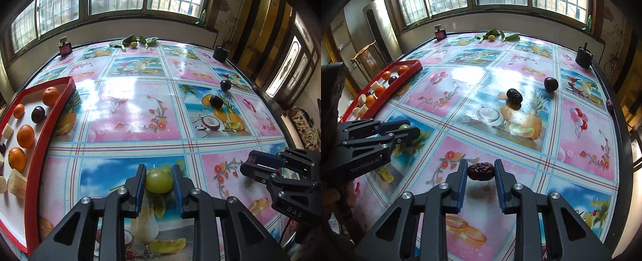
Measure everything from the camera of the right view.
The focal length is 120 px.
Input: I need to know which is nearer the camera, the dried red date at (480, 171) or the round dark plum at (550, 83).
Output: the dried red date
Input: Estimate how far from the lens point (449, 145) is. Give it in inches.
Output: 6.2 inches
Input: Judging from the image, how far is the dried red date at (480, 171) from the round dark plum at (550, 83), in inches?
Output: 7.3 inches
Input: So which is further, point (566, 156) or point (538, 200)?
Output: point (566, 156)
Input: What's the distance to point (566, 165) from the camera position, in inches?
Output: 4.9 inches
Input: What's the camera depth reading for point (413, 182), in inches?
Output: 5.3 inches
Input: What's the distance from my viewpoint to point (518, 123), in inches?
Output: 6.5 inches
